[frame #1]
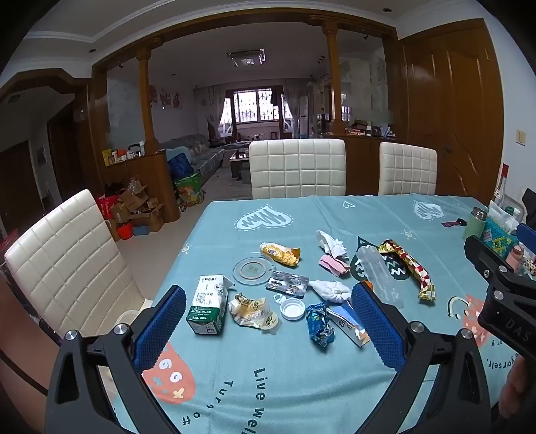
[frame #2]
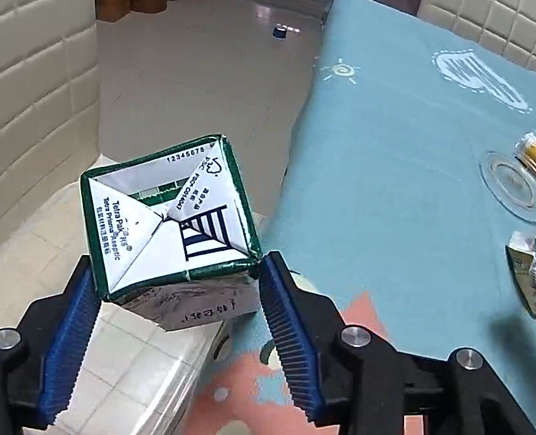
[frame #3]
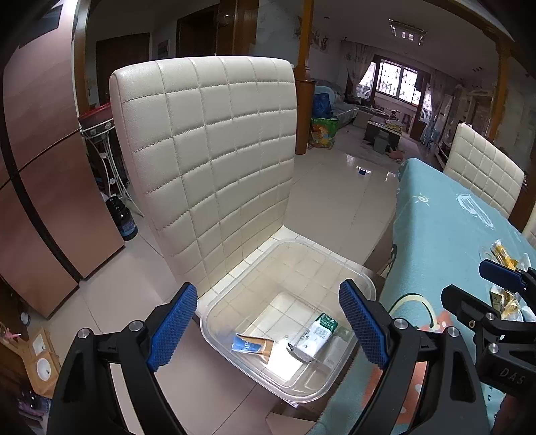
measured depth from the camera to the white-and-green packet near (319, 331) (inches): 14.9
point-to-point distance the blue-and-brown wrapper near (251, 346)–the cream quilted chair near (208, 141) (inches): 15.7
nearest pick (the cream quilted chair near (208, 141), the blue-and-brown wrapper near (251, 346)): cream quilted chair
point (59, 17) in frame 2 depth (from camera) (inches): 14.9
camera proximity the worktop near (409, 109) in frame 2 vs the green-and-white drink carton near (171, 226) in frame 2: green-and-white drink carton
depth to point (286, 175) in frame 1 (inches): 31.6
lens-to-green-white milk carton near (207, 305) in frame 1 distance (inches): 11.5
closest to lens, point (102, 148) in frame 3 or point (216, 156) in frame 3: point (216, 156) in frame 3
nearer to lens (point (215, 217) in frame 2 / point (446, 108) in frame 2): point (215, 217) in frame 2
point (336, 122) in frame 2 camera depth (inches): 12.1
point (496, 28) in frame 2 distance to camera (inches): 24.5
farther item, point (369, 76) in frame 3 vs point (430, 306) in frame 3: point (369, 76) in frame 3
